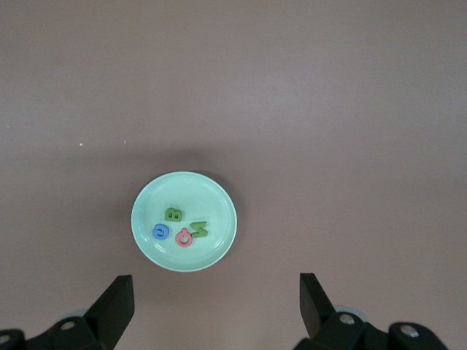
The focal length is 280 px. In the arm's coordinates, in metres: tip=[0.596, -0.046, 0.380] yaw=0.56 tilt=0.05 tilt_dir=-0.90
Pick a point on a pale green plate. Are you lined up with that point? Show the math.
Pale green plate: at (192, 193)
Going straight down, the gripper lands at: (226, 174)
Gap right in the picture ≈ -0.066 m
Gap up in the picture ≈ -0.037 m
Picture right, in the arm's axes = (cos(yaw), sin(yaw)) = (cos(0.56), sin(0.56)) = (0.847, 0.531)
Picture up, in the arm's axes = (-sin(yaw), cos(yaw)) = (-0.531, 0.847)
Move = gap right × picture right + gap up × picture up = -0.066 × (0.847, 0.531) + (-0.037) × (-0.531, 0.847) = (-0.036, -0.066) m
New position = tip + move = (0.596, -0.046) + (-0.036, -0.066) = (0.560, -0.112) m
Length of the move = √((-0.036)² + (-0.066)²) = 0.075 m
Lined up (within 0.02 m)? 0.075 ≥ 0.02, so no
